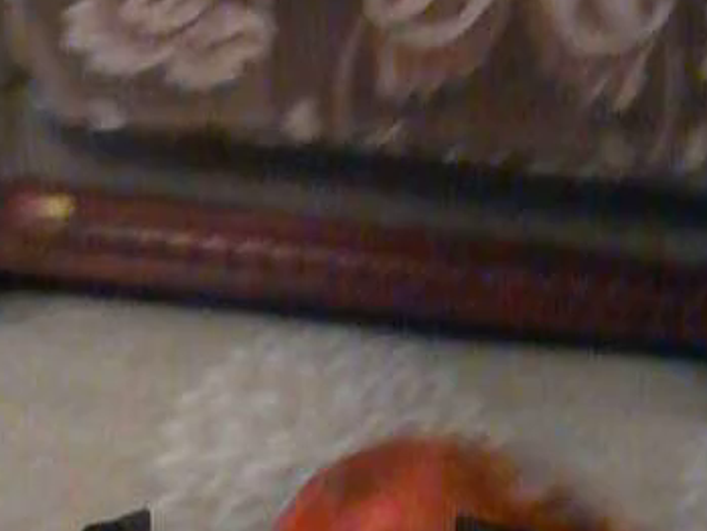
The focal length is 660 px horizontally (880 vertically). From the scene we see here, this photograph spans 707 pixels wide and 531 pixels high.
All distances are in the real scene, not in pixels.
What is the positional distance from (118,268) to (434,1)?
1.385ft

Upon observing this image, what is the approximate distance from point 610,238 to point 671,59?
0.693ft

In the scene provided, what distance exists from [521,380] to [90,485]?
22.75 inches

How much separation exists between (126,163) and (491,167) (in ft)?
1.307

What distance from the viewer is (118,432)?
723 millimetres

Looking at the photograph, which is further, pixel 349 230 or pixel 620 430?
pixel 620 430

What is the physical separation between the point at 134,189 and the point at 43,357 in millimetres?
205

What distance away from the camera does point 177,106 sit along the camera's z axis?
0.627 metres

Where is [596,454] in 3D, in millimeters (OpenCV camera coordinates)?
(301, 179, 859)

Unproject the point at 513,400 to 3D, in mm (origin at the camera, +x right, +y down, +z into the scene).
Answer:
(209, 135, 901)

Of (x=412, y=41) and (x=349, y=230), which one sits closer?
(x=412, y=41)

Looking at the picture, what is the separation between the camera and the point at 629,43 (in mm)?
671

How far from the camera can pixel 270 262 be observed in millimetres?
793

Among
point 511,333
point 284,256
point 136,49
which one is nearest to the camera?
point 136,49

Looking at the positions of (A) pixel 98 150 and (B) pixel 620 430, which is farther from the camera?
(B) pixel 620 430

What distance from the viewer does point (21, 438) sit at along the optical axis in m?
0.686

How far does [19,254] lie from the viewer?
0.742 metres

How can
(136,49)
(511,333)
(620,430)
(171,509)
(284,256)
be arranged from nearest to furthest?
(136,49) → (171,509) → (284,256) → (620,430) → (511,333)

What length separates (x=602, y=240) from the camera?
854 mm

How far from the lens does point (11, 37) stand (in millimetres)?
657

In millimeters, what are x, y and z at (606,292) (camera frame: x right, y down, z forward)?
(314, 27, 871)

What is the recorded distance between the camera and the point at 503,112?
67.0cm

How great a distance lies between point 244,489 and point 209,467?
0.045 m
